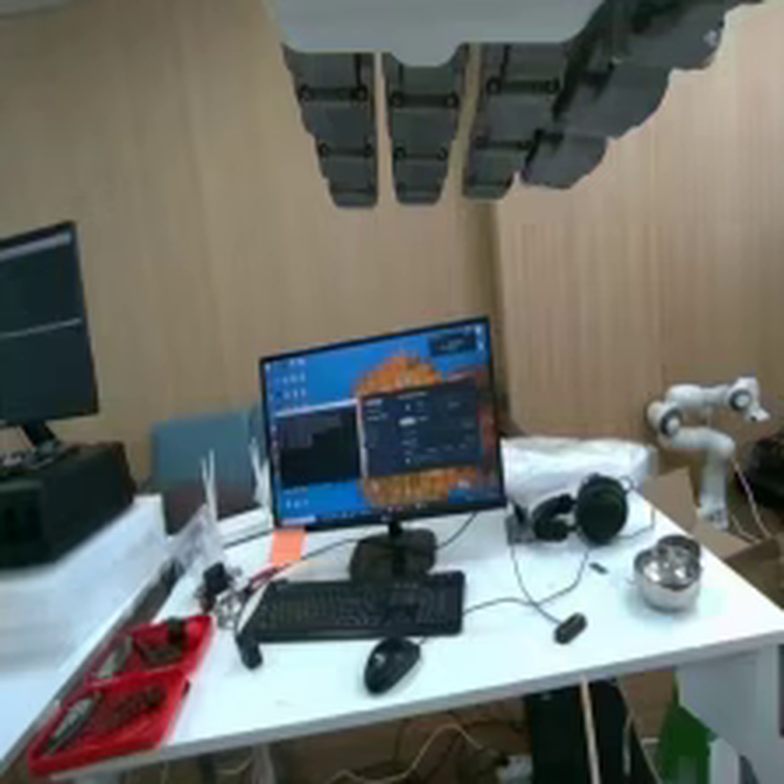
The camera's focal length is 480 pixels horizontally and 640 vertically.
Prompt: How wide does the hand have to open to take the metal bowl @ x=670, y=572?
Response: Approx. 103mm.

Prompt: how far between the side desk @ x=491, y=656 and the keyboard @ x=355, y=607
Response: Approx. 290mm.

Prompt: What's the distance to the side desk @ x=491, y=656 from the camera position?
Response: Approx. 791mm.

